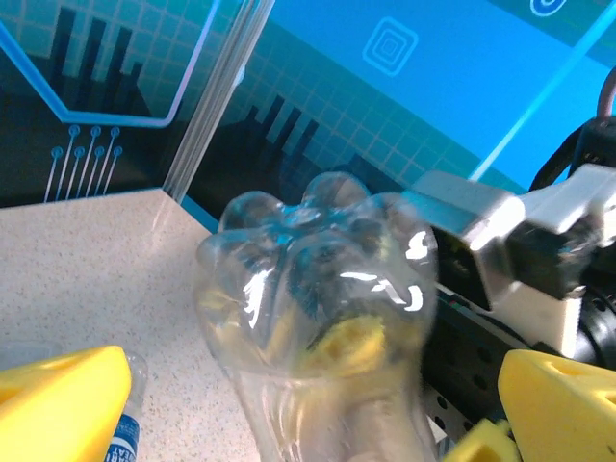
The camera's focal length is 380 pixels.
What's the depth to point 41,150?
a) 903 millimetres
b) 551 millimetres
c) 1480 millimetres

b

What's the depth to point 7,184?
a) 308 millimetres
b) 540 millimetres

b

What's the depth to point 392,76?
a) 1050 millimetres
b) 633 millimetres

b

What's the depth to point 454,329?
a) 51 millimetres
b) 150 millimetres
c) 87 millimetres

b

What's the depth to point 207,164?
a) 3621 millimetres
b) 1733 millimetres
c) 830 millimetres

c

